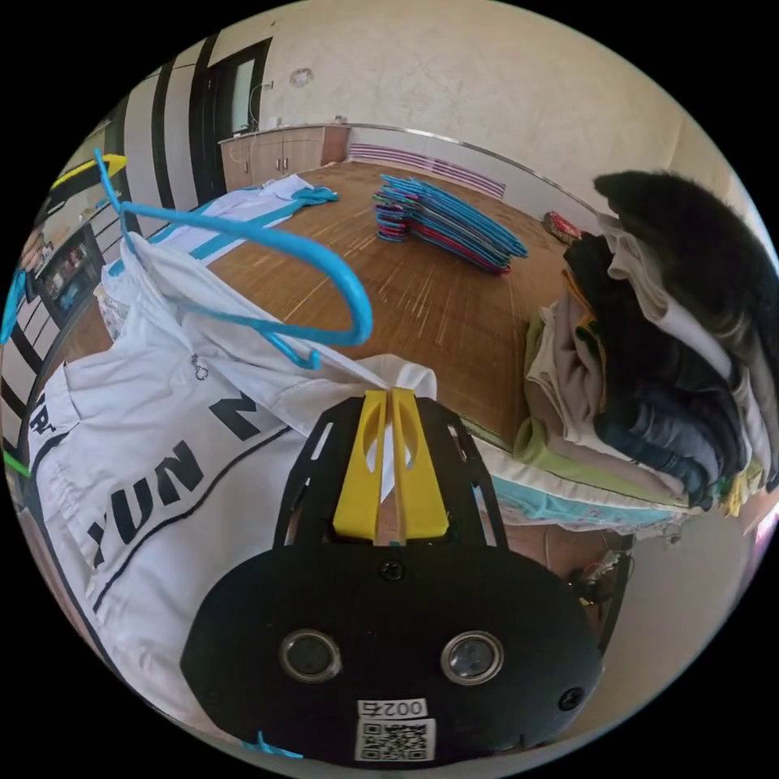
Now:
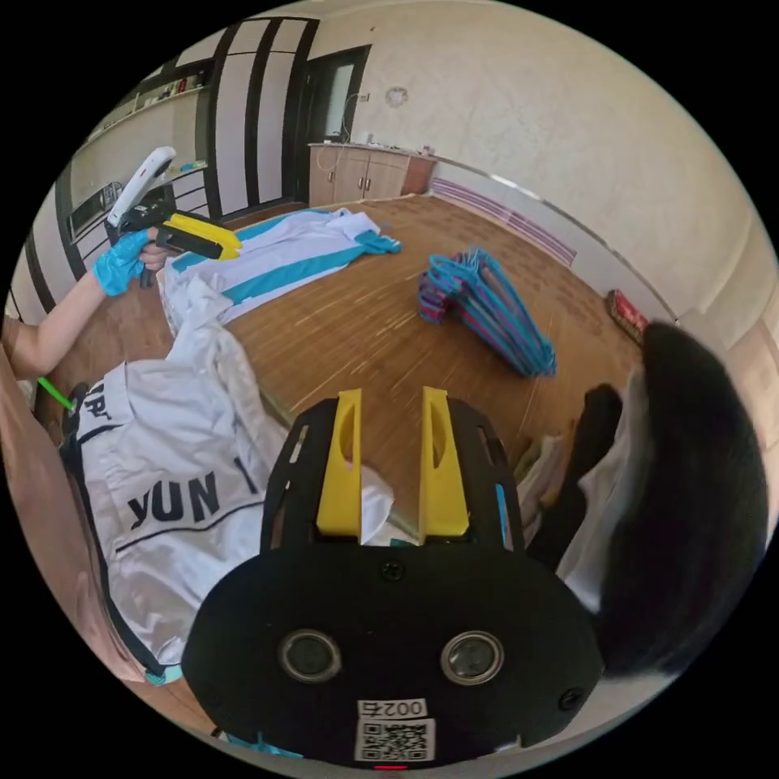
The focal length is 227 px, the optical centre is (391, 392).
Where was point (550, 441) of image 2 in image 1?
[548, 310]
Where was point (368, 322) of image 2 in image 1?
[331, 248]
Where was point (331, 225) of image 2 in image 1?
[263, 193]
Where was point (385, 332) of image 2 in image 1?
[352, 253]
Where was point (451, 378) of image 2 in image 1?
[432, 279]
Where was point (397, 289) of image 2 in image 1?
[349, 223]
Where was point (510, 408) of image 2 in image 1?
[496, 298]
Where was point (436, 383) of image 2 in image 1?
[418, 285]
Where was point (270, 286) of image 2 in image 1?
[217, 246]
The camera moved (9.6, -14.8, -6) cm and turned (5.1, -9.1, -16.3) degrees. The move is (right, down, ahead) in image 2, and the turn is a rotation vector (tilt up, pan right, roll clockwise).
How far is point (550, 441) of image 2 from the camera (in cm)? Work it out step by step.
Same point in image 1: (548, 310)
Lens distortion: too large to triangulate
Estimated depth: about 43.6 cm
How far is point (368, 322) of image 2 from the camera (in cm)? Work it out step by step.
Same point in image 1: (331, 248)
Lens distortion: too large to triangulate
Estimated depth: about 61.2 cm
